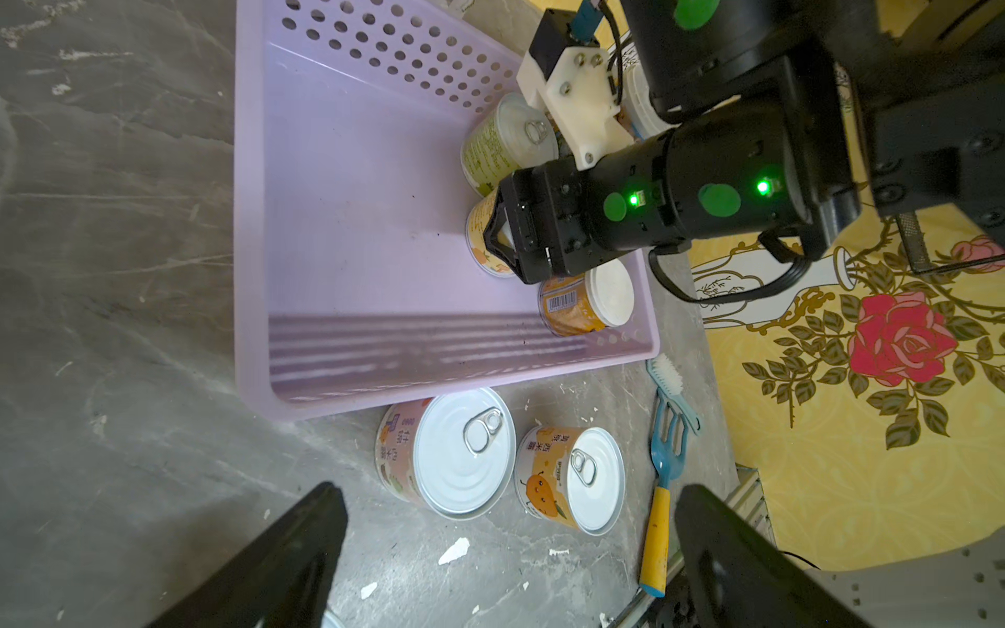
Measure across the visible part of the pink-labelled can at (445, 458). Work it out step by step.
Real size ≈ 9.1 cm
Edge pixels: (378, 470), (515, 446)
Size in the image = √((515 − 378)² + (470 − 446)²) = 139 px
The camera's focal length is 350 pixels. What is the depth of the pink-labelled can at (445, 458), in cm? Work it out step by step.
Depth = focal length × real size / size in the image = 350 × 9.1 / 139 = 22.9 cm
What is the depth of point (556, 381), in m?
0.37
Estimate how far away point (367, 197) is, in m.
0.28
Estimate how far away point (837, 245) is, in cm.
56.4
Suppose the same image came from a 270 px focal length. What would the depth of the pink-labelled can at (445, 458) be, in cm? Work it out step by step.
Depth = focal length × real size / size in the image = 270 × 9.1 / 139 = 17.7 cm
